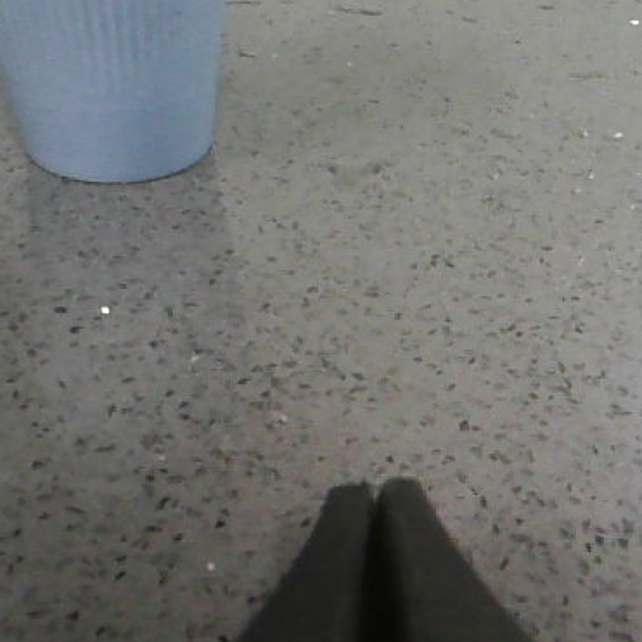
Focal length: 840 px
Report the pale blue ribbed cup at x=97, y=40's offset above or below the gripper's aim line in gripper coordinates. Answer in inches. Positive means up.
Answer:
2.4
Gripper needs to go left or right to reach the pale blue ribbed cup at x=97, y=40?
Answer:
left
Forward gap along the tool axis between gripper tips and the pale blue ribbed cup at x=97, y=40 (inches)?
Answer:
5.1
